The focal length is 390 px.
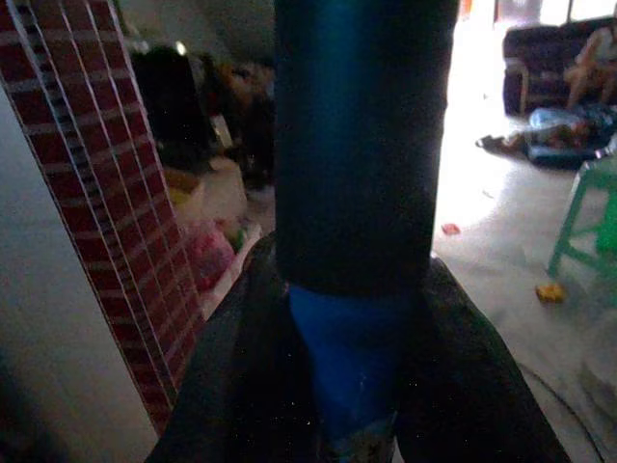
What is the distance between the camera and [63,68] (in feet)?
1.54

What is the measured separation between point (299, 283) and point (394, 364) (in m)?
0.02

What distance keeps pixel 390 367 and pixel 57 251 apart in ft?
2.02

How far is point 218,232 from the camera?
101.7 cm

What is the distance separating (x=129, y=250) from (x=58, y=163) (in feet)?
0.49

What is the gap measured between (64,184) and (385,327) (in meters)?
0.55

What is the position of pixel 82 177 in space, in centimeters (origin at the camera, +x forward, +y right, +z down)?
(49.6, -28.6, -6.4)

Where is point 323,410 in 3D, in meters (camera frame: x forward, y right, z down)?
(0.065, 0.002, 0.030)

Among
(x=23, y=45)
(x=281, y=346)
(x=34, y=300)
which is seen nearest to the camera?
(x=281, y=346)

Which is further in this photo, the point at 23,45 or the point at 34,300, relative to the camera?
the point at 34,300

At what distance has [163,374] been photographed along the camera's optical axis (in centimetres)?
65.5

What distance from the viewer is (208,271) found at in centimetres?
96.6

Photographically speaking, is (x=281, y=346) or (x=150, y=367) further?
(x=150, y=367)

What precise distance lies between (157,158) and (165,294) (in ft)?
0.76

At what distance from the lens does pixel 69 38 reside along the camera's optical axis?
483 millimetres

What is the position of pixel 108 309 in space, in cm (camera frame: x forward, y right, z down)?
(59.7, -30.5, 12.3)

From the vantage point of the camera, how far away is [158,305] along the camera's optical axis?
2.081 ft

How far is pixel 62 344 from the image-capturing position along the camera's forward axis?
617 mm

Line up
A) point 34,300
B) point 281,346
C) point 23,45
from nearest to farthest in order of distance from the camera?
point 281,346 < point 23,45 < point 34,300

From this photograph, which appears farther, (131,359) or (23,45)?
(131,359)

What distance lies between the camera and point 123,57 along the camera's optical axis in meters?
0.60

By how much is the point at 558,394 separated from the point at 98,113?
119.0 cm

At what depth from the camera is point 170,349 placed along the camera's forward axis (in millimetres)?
661
